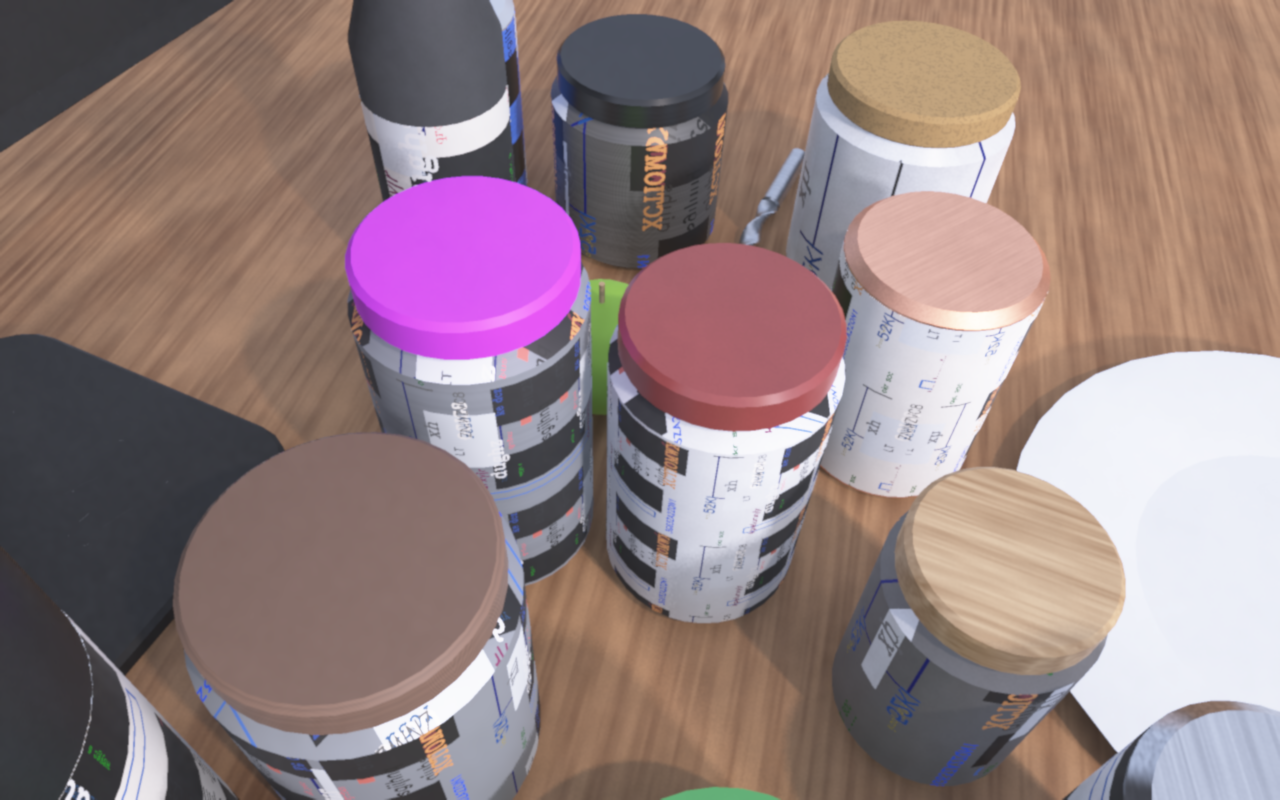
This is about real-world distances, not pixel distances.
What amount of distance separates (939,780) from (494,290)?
21.8 cm

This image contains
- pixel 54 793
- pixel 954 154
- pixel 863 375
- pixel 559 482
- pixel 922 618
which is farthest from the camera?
pixel 954 154

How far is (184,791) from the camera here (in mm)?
223

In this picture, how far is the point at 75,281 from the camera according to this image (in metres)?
0.47

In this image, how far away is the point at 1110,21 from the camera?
671mm

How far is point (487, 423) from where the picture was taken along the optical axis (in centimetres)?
28.3

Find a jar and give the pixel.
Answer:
(975,623)

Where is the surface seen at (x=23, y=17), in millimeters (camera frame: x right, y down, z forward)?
(-200, -124, 305)

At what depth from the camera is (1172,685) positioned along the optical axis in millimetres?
342

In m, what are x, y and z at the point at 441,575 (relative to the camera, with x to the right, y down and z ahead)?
(-0.050, 0.044, 0.236)

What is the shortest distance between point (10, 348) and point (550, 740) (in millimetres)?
308

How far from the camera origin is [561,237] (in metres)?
0.28

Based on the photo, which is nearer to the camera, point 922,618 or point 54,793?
point 54,793

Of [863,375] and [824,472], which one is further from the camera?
[824,472]

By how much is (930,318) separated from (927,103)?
0.12 m

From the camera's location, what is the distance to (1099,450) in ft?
1.34

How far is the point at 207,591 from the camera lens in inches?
9.10

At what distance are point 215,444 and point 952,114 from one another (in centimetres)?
33.5
